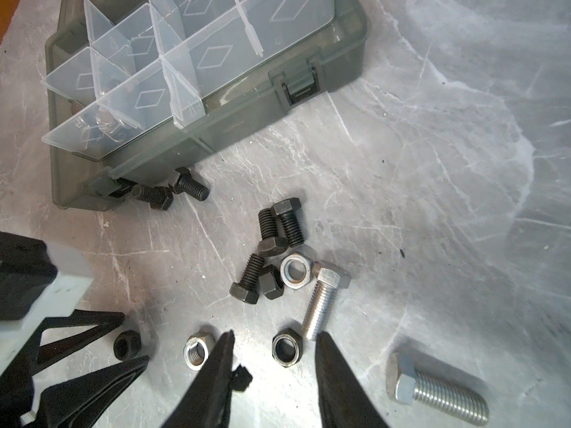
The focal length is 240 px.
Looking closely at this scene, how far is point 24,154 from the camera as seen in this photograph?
0.319 metres

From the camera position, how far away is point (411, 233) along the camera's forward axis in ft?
0.572

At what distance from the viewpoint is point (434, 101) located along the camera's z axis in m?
0.182

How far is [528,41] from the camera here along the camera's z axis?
172 mm

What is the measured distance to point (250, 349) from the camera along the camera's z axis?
193 millimetres

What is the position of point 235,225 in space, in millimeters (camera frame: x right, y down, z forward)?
(-45, 10, 213)

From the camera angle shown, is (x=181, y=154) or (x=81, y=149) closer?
(x=181, y=154)

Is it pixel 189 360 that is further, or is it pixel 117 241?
pixel 117 241

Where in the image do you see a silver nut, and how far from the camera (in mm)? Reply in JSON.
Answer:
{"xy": [200, 350], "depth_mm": 200}

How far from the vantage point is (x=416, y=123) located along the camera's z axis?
0.603 feet

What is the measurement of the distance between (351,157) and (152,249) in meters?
0.203

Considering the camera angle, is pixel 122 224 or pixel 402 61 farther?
pixel 122 224

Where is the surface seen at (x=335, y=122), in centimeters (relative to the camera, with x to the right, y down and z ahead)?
(4.2, -7.2, 20.1)

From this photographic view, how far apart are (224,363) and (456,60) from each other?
237 mm

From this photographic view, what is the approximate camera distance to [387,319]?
171 mm

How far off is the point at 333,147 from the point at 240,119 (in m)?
0.079

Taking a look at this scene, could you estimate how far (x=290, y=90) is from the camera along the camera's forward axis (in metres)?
0.178

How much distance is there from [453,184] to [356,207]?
6.6 cm

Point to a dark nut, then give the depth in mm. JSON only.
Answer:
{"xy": [286, 350], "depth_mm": 184}
